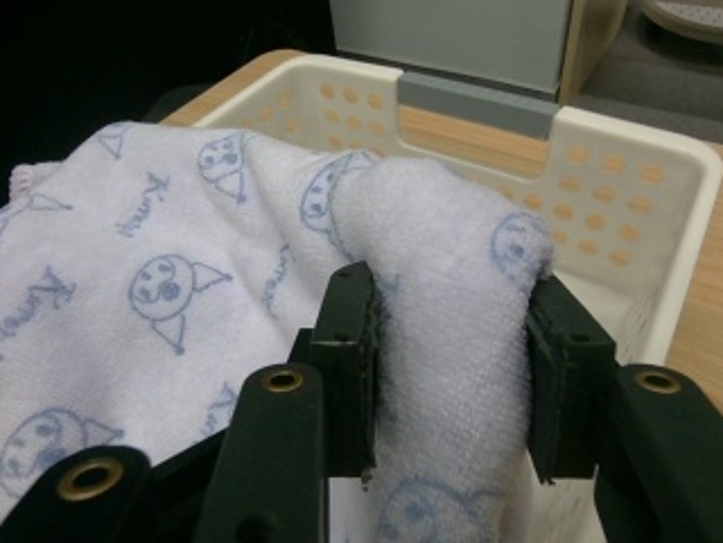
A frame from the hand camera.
range to the towel at column 145, row 281 = 15cm
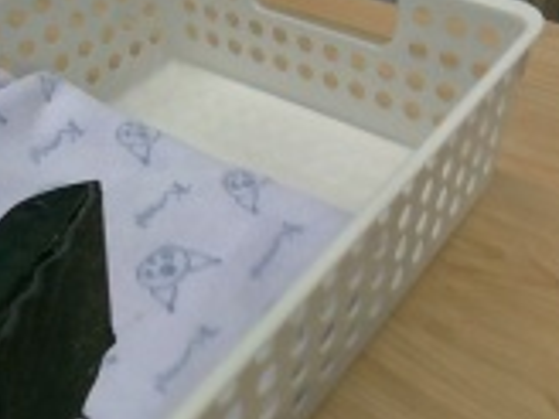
range to the point at column 363, row 294 = 24cm
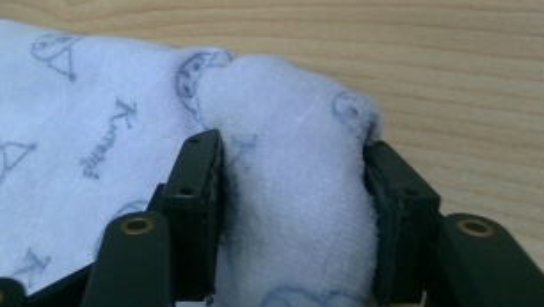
range to the towel at column 290, row 103 = 8cm
